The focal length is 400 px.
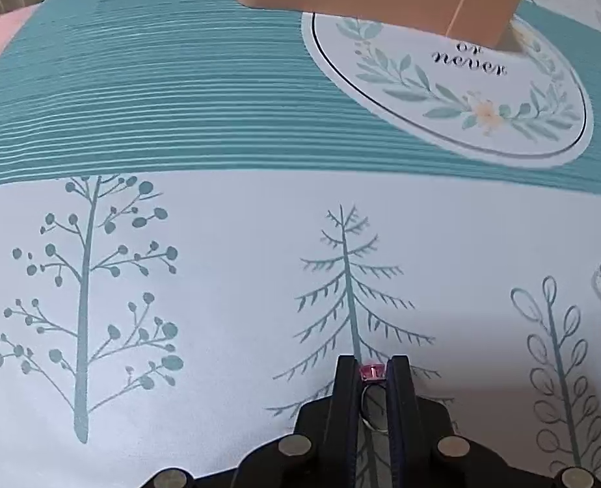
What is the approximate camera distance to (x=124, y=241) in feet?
0.478

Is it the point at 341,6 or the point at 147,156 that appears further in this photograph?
the point at 341,6

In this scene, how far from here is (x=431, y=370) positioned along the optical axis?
5.13 inches

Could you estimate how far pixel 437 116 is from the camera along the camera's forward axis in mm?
187

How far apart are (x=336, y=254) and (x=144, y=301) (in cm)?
7.3

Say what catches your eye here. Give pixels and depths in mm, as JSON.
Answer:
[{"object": "pink stone", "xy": [372, 372], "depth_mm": 127}, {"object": "printed bedspread", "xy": [172, 218], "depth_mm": 151}]

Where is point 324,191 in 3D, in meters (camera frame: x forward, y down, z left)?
(0.161, -0.021, -0.009)

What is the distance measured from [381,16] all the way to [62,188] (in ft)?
0.672

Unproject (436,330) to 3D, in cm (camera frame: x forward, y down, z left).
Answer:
(13.7, 3.1, -4.9)

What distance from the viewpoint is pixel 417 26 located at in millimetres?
223

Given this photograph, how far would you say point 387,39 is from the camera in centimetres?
21.5

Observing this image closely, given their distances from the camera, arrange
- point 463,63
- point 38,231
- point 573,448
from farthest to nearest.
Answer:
point 463,63 → point 38,231 → point 573,448

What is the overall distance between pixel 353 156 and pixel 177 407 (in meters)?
0.122

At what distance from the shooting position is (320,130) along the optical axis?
6.91 inches

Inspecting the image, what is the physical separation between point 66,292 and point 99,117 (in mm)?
90

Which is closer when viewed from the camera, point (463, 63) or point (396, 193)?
point (396, 193)

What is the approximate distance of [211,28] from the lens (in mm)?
209

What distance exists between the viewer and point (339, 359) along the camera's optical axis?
4.79 inches
